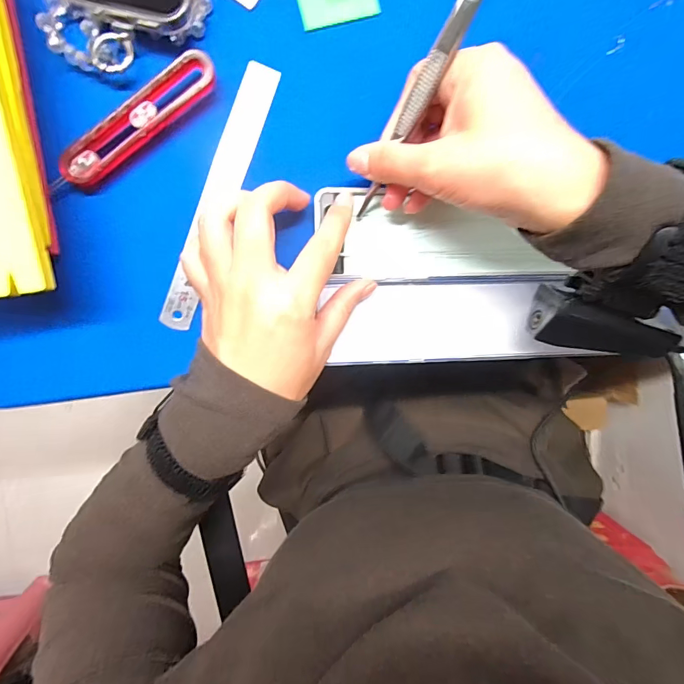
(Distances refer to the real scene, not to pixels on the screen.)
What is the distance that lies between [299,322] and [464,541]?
166mm

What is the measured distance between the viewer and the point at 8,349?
24.8cm

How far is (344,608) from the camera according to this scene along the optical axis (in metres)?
0.21

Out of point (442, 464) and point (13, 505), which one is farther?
point (13, 505)

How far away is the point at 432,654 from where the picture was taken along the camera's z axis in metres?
0.17

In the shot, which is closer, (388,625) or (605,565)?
(388,625)

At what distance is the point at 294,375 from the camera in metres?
0.21

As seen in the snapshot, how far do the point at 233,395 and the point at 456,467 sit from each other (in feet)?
0.86

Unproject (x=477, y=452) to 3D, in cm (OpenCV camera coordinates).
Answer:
(13.5, 11.0, 40.8)

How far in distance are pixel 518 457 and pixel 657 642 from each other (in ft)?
0.72

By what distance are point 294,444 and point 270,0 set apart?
40.7 cm

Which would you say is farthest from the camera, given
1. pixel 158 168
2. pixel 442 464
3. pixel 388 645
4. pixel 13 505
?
pixel 13 505

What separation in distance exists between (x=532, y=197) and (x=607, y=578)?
0.650 feet

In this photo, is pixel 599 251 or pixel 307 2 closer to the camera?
pixel 599 251

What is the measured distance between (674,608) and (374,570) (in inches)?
5.74

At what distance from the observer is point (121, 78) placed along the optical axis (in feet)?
0.77

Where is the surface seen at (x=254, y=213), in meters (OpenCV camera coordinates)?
(-0.046, -0.067, 0.203)

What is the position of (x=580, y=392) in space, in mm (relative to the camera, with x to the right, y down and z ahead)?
(583, 122, 1001)

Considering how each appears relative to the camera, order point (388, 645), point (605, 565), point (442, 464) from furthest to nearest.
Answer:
1. point (442, 464)
2. point (605, 565)
3. point (388, 645)

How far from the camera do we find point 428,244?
0.882 feet

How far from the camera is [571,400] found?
3.353 ft

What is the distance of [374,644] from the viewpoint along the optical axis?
0.18 meters

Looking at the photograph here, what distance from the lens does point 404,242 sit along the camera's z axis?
26.8cm
